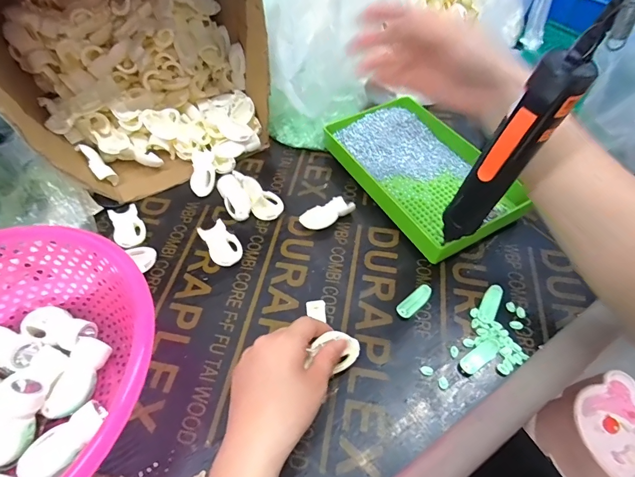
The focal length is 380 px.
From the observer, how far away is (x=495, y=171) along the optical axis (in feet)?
0.888

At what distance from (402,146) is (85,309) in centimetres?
42.5

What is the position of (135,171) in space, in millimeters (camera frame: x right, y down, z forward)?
(-248, -92, 511)

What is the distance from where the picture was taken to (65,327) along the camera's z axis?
359 mm

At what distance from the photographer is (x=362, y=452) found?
12.38 inches

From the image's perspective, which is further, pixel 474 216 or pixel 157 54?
pixel 157 54

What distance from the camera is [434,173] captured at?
49.0 cm

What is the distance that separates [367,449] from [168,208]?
35.7cm

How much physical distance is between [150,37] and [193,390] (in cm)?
44.7

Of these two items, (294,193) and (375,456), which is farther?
(294,193)

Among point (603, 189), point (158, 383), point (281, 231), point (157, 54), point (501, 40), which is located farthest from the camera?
point (501, 40)

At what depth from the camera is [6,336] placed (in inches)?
13.87

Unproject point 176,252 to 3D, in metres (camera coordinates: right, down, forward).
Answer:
(-0.165, 0.016, 0.441)

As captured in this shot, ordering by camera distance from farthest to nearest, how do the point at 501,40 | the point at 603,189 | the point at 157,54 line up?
the point at 501,40 → the point at 157,54 → the point at 603,189

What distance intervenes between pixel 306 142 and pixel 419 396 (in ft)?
1.182

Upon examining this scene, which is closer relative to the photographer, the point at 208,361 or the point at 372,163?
the point at 208,361

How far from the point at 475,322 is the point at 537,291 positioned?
83 mm

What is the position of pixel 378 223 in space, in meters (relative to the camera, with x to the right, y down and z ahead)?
(0.076, -0.018, 0.466)

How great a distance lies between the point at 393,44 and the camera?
0.350 meters

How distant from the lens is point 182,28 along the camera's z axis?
0.525 metres

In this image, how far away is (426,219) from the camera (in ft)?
1.464

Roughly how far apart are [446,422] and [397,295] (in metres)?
0.126

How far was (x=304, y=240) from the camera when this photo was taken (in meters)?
0.446
